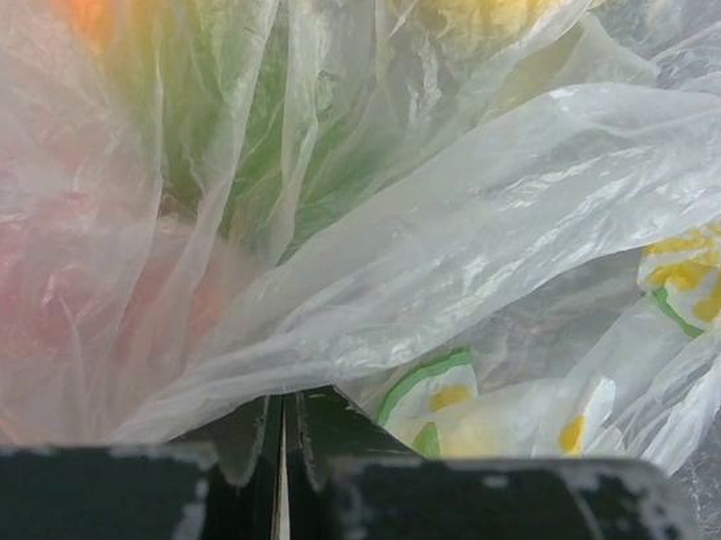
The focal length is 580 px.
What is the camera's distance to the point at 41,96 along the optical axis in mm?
131

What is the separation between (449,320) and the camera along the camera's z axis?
0.141 metres

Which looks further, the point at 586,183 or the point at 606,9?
the point at 606,9

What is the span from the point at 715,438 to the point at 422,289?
0.177 m

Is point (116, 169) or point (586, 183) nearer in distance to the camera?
point (116, 169)

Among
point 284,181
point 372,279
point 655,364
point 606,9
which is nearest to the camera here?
point 372,279

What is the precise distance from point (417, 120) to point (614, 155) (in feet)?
0.173

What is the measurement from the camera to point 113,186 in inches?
5.42

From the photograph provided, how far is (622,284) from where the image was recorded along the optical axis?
0.208 m

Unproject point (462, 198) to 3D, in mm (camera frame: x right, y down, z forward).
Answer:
(24, -18, 145)

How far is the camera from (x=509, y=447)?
191 mm

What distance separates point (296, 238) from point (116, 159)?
0.050m

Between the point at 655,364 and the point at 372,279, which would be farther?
the point at 655,364

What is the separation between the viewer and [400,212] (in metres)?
0.140

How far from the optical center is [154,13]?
145 millimetres

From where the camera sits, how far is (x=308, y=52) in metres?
0.157

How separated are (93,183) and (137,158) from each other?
13 millimetres

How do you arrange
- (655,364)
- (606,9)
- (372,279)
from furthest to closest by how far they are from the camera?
1. (655,364)
2. (606,9)
3. (372,279)

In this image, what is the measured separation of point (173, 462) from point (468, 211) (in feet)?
0.393

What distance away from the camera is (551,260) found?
0.513 ft

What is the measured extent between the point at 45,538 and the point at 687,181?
182 millimetres

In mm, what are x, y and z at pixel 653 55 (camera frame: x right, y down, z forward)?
(91, -68, 192)

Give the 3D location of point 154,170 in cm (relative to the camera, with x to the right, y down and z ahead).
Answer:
(-5.3, -2.6, 14.2)
